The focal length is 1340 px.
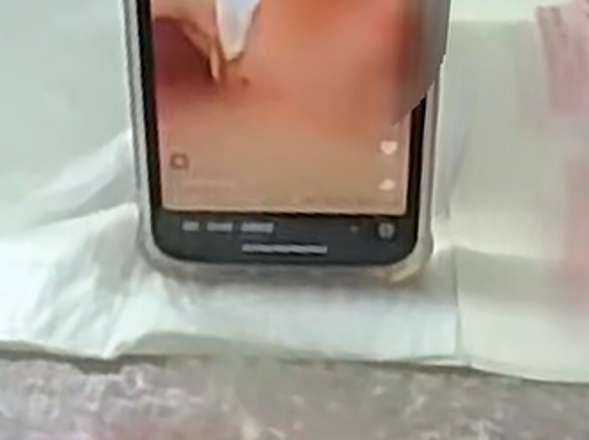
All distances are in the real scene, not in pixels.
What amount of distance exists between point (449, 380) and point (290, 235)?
60 millimetres

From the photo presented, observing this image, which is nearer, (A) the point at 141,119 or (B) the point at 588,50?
(A) the point at 141,119

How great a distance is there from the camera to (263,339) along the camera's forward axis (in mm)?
349

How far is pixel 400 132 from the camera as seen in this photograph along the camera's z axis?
0.35m

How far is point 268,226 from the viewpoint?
0.37 metres

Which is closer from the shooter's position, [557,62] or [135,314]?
[135,314]

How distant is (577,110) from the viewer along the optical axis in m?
0.42

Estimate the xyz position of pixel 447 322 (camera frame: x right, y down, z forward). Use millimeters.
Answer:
(41, 27, 359)

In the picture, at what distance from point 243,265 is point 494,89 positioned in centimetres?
10.8

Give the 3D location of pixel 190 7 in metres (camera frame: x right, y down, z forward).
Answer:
(-0.026, -0.052, 0.327)

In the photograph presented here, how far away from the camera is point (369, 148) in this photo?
1.145ft

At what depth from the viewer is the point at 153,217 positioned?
1.197 feet

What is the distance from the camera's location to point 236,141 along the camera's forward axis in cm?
34.9

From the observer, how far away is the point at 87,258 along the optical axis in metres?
0.36

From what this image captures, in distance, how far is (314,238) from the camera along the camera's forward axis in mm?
366

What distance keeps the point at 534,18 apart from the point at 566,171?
75 millimetres

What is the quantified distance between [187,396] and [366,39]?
0.321 feet

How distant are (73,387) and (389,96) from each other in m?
0.11

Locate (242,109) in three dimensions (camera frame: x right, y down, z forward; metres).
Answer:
(-0.014, -0.029, 0.344)

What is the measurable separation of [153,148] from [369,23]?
0.07 m
